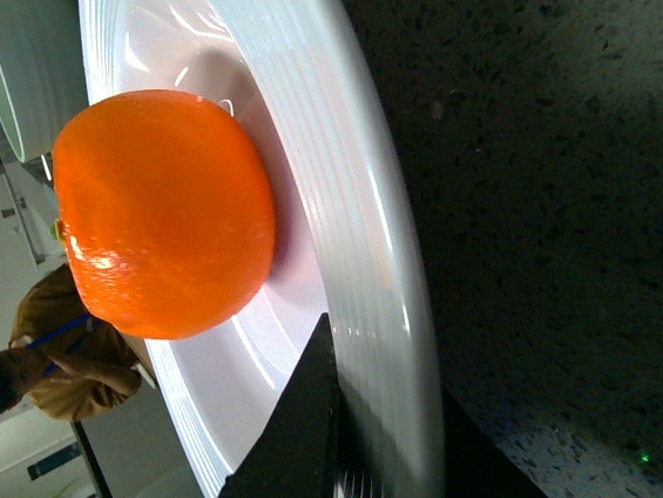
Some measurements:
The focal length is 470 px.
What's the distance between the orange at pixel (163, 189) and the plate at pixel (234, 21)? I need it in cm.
5.1cm
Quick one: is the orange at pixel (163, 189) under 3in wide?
yes
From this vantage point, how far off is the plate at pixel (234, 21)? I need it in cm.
7.5cm
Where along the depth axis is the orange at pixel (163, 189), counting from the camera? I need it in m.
0.113m
